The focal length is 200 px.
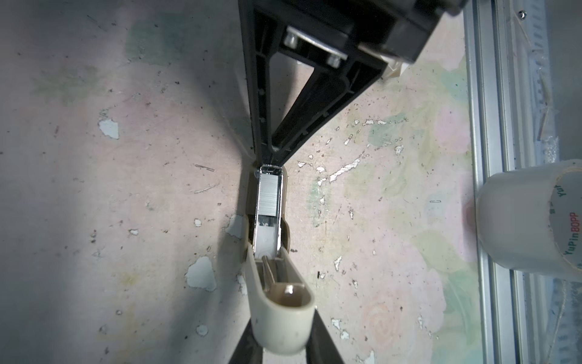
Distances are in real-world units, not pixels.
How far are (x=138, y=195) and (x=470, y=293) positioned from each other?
0.935 feet

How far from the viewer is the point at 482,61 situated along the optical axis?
0.217 metres

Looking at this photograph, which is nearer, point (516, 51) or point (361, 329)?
point (361, 329)

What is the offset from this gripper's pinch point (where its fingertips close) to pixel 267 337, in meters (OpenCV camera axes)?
(-0.004, -0.006, -0.024)

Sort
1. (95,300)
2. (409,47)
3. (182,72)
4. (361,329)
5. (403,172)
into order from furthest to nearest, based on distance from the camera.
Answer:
(403,172) → (361,329) → (182,72) → (95,300) → (409,47)

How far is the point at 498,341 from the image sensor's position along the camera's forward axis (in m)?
0.195

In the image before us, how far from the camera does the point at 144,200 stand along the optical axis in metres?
0.125

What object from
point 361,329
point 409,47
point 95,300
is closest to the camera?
point 409,47

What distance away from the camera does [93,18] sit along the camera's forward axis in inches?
4.92

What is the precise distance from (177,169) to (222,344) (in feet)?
0.356

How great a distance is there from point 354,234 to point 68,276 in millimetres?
182

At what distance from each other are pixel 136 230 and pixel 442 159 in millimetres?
254

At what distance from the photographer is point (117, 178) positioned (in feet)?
0.401

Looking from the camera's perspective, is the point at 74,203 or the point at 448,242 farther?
the point at 448,242

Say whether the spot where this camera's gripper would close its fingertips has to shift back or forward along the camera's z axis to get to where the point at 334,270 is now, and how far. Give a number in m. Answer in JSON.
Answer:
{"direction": "forward", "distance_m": 0.061}

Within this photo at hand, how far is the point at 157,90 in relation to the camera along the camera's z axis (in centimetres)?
13.1

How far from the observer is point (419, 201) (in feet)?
0.597

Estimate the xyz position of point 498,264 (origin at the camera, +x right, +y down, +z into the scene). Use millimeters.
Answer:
(209, 59, 198)

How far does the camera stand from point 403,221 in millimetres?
176

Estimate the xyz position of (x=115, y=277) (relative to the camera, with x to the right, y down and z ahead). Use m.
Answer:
(-0.097, 0.043, 0.118)

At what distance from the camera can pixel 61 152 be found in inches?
4.57

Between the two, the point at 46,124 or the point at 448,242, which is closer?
the point at 46,124

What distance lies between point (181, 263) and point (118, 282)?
1.35 inches

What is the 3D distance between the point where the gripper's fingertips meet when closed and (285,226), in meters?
0.055

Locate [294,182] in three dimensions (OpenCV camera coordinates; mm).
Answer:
(8, -10, 152)

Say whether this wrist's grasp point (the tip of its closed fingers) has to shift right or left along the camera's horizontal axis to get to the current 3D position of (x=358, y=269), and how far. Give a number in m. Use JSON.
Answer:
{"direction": "right", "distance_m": 0.060}

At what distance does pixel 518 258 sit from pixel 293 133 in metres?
0.225
